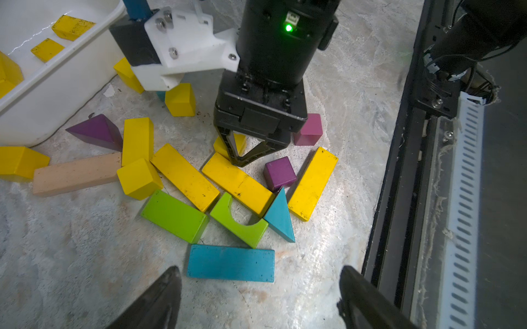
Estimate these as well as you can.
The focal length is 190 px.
Question: After applying np.flipud to the image, which would appear higher, the teal bar at column 231, row 262 or the tan bar at column 76, row 173?
Answer: the teal bar

Question: Taking leftward in the camera view as positive, is the sideways position of the tan bar at column 76, row 173 minus that of the gripper negative or positive?
Answer: positive

Question: If a sheet were pulled sideways across the picture so it covered the tan bar at column 76, row 173 before the teal bar at column 231, row 262, which side would it come from, left or right?
Answer: left

